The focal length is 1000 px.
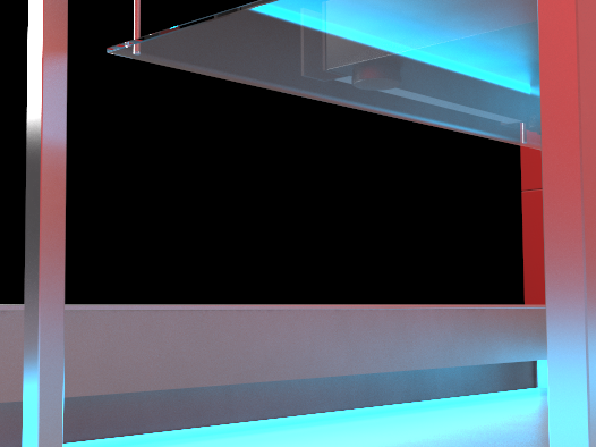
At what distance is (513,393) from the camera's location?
287 centimetres

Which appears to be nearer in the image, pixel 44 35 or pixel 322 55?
pixel 44 35

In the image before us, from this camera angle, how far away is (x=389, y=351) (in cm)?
228

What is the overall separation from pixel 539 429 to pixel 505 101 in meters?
0.97

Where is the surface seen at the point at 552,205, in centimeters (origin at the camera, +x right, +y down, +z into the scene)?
(14, -1, 53)

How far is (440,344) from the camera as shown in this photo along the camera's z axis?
242 centimetres

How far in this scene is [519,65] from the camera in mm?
1003

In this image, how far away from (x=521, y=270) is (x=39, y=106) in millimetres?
3468

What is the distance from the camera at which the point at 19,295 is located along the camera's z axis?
2.54 meters

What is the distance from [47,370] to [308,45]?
0.37 m

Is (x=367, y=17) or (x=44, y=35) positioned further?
(x=44, y=35)

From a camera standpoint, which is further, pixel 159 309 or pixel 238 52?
pixel 159 309

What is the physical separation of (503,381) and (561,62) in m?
2.53

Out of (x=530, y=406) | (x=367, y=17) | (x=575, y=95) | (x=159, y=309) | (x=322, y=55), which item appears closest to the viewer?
(x=575, y=95)

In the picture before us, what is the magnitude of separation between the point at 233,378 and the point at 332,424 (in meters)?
0.29

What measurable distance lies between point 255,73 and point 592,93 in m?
0.56

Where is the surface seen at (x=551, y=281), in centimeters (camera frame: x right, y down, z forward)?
(14, 3, 53)

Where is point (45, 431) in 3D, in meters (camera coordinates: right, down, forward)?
(-0.21, 0.18, 0.88)

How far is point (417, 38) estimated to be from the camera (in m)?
0.91

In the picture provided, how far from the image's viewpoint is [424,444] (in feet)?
5.76

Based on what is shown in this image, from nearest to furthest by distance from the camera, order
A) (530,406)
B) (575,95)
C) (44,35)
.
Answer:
(575,95)
(44,35)
(530,406)

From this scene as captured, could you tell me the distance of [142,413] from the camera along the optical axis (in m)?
2.04

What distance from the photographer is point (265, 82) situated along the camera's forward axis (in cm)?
108
